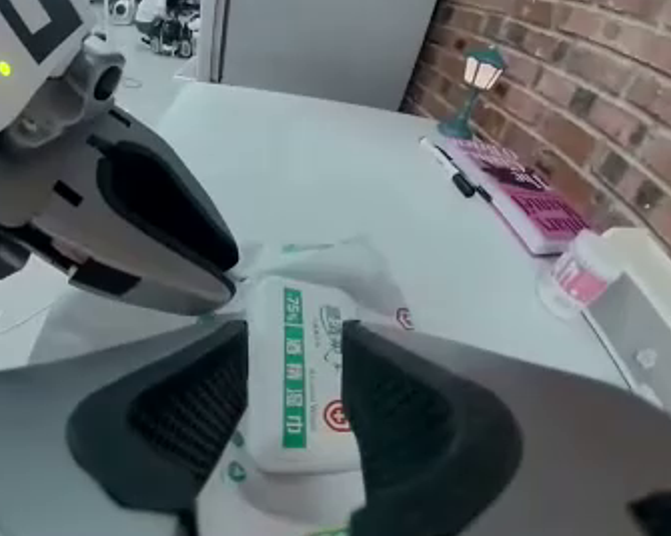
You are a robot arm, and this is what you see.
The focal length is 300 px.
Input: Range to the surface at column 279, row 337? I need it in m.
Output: about 0.156 metres
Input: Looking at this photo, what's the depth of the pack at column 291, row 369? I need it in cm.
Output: about 14.9 centimetres
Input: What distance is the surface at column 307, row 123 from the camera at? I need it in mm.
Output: about 423 millimetres
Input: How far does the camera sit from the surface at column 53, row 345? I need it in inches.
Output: about 5.8 inches
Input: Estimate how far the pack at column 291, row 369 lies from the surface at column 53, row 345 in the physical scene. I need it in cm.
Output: about 14.9 centimetres
